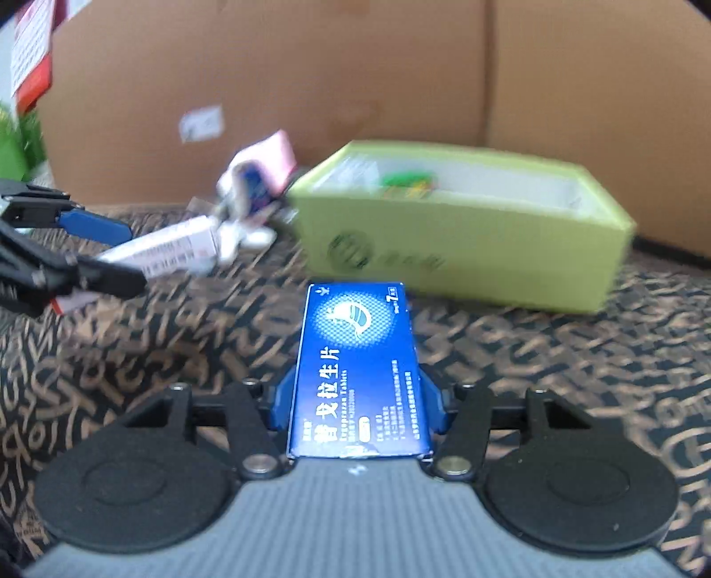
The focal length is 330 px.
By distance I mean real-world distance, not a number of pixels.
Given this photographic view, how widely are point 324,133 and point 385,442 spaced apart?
41.3cm

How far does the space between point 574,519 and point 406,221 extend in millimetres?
235

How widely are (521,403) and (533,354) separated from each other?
17.5 cm

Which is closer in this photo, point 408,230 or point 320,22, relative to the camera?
point 408,230

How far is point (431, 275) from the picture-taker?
27.6cm

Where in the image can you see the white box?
[169,248]

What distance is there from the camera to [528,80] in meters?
0.305

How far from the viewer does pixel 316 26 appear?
0.319 meters

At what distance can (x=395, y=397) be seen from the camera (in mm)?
101

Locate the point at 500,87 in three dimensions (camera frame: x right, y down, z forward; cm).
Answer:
(18.7, -25.8, 32.3)

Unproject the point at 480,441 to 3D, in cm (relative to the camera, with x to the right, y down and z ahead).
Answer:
(3.0, 3.3, 6.6)

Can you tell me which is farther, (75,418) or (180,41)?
(180,41)

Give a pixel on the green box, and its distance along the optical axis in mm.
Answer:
(467, 253), 255 mm

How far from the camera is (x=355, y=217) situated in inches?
10.24

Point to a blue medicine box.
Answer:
[360,369]

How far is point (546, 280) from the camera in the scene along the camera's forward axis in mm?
248

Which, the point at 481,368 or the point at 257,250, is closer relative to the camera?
the point at 481,368

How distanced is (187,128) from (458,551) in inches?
22.19

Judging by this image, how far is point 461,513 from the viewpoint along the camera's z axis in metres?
0.045

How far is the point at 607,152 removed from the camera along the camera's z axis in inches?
12.60
